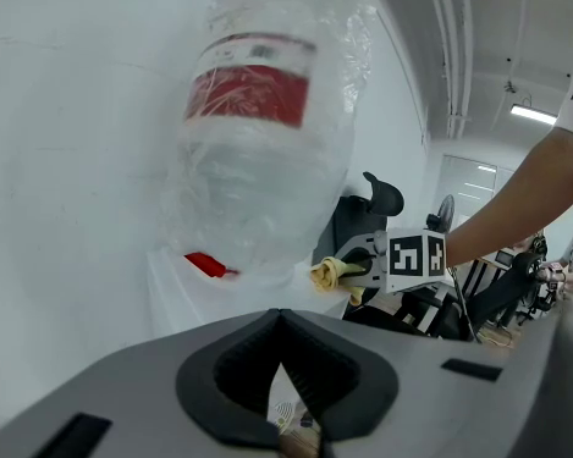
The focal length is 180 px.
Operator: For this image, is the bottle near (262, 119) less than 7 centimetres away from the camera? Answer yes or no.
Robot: no
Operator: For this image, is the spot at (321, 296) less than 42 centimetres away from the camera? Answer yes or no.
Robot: yes
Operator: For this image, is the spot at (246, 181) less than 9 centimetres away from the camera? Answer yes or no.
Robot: no
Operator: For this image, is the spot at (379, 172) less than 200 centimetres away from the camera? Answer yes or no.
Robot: yes
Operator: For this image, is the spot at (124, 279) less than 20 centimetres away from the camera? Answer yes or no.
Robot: no
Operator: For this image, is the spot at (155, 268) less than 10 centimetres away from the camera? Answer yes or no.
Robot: no
